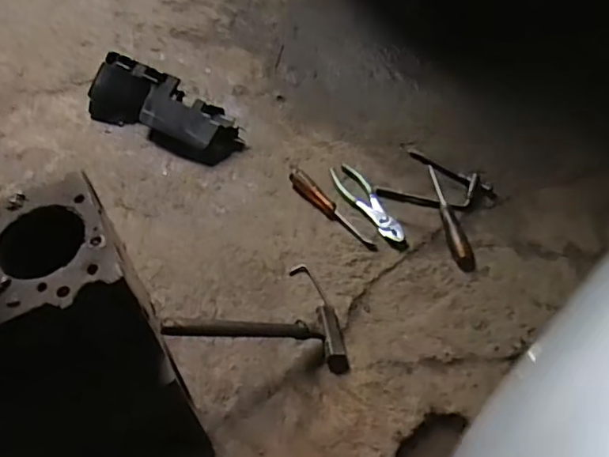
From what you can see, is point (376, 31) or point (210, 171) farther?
point (376, 31)

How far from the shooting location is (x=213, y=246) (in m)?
0.984

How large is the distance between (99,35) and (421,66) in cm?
74.9

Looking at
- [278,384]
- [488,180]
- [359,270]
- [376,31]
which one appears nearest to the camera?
[278,384]

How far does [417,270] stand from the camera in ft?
3.105

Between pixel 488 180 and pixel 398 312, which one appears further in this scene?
pixel 488 180

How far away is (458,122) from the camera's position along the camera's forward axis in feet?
3.838

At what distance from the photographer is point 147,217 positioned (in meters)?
1.033

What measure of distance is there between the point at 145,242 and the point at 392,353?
44.3cm

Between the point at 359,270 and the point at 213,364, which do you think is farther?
the point at 359,270

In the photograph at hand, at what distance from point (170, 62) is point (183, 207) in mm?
445

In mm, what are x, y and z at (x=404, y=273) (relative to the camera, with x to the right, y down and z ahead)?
(159, 72, 944)

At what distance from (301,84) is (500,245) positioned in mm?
552

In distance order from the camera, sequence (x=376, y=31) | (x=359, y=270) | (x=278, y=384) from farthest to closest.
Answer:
(x=376, y=31), (x=359, y=270), (x=278, y=384)

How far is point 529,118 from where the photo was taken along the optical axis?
44.52 inches

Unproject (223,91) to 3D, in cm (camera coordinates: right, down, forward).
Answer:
(-17.2, -29.1, 126.4)

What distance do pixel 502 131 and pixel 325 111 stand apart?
347 millimetres

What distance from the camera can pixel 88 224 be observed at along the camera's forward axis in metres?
0.607

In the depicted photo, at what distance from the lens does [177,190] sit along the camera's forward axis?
1079mm

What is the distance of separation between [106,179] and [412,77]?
662 millimetres

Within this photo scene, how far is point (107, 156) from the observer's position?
3.753 feet

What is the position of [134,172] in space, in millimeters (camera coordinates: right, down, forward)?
(-318, -104, 1116)

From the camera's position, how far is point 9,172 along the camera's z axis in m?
1.139
